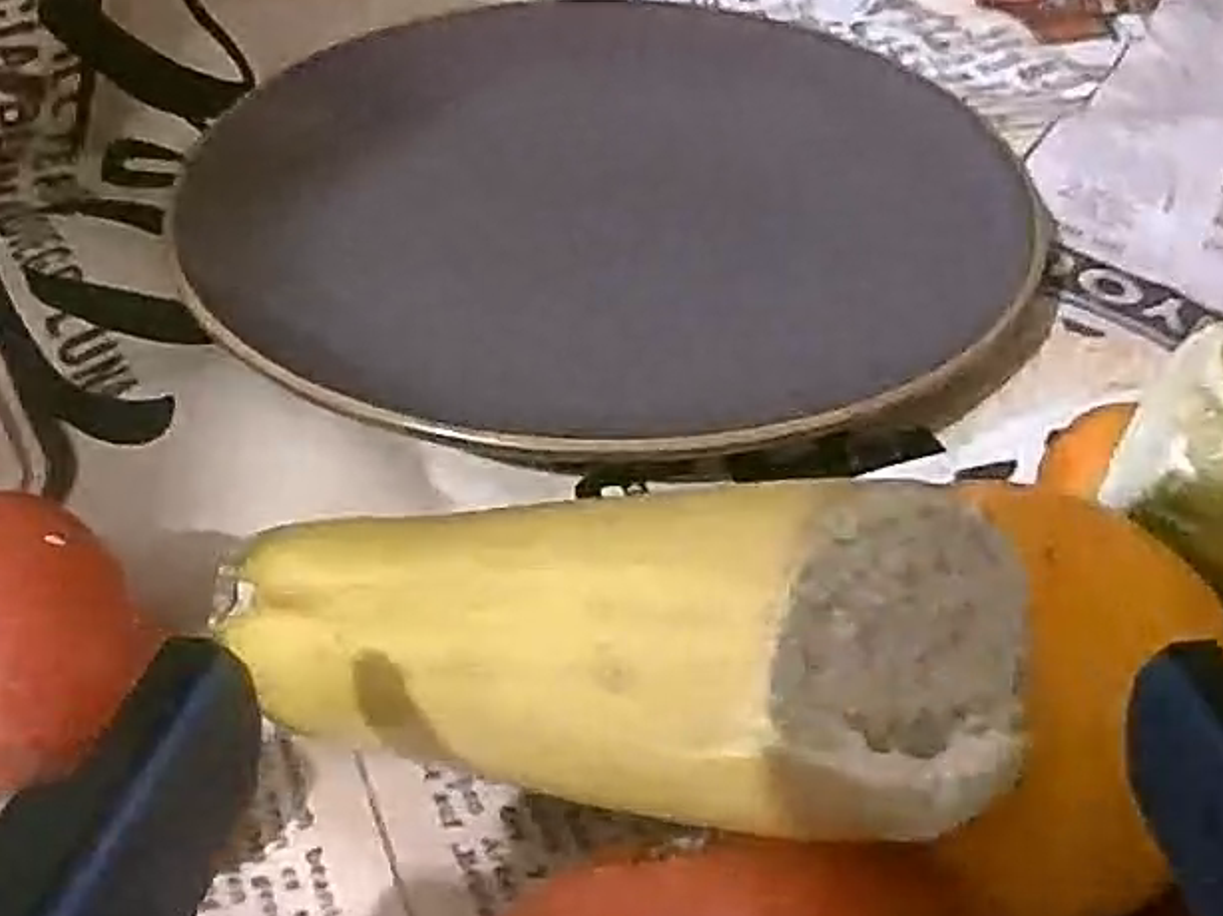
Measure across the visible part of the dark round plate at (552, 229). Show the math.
True size ≈ 18.8 cm
Edge pixels: (174, 231), (1046, 231)
Size in pixels = 1046 − 174 = 872 px
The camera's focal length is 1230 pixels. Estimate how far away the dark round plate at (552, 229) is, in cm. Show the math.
Depth = focal length × true size / size in pixels = 1230 × 18.8 / 872 = 26.5 cm
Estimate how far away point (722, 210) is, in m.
0.285
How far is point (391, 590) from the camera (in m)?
0.137
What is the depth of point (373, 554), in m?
0.144
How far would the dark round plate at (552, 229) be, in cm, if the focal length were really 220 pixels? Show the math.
Depth = focal length × true size / size in pixels = 220 × 18.8 / 872 = 4.7 cm
